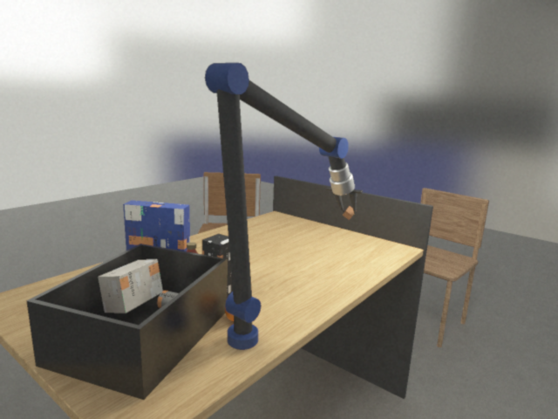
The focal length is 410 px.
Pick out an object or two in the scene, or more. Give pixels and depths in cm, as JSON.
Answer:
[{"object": "box", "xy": [130, 285], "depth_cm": 108.7}]

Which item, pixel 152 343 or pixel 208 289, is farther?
pixel 208 289

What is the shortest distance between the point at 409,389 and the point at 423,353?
0.355 metres

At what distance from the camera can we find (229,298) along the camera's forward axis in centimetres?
104.7

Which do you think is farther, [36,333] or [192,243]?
[192,243]

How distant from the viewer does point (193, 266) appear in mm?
1215

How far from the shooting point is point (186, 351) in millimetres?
1014

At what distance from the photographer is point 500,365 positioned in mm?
2300

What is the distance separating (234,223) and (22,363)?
0.621 meters

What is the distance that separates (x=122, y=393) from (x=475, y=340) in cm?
231.3

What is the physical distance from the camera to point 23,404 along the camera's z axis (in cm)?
187.8

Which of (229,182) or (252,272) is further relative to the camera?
(252,272)

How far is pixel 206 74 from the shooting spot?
851 mm

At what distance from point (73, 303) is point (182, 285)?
31.2 centimetres

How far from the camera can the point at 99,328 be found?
0.854 metres

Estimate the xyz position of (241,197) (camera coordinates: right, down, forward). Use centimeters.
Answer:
(-8.5, -2.7, 93.2)

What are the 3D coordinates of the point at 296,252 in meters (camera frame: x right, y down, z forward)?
(0.071, 0.181, 1.711)

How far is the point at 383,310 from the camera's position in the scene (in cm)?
198.8
